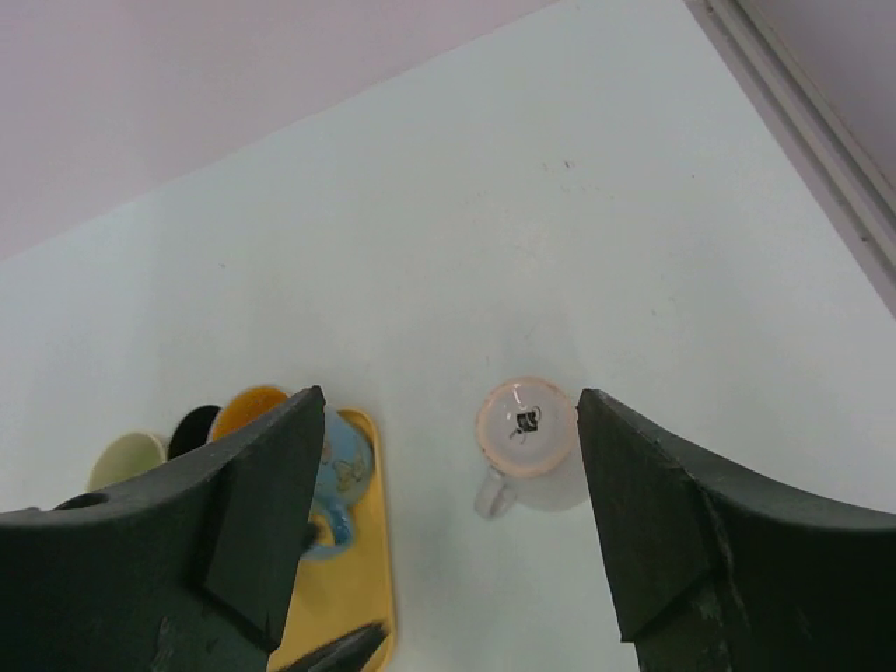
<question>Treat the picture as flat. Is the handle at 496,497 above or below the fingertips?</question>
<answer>The handle at 496,497 appears below the fingertips in the picture.</answer>
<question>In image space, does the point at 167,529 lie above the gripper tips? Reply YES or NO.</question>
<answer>NO.</answer>
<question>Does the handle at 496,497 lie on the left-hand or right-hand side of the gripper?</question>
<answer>I'd say right.</answer>
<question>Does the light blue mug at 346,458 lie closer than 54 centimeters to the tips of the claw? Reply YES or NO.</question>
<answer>YES</answer>
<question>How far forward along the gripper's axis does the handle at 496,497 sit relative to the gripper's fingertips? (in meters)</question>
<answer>About 0.095 meters, forward only.</answer>
